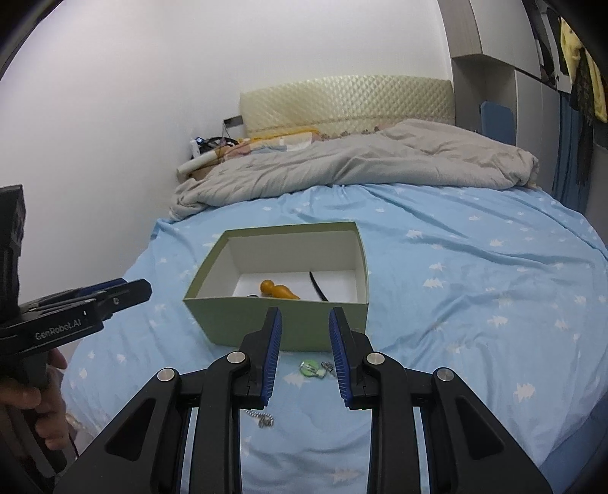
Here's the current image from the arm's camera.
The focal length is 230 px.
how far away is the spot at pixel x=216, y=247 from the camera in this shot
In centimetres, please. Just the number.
39.0
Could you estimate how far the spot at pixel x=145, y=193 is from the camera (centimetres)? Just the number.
117.2
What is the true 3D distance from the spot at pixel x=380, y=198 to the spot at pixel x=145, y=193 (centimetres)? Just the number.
131.5
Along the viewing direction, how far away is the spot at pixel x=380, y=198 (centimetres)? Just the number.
67.5
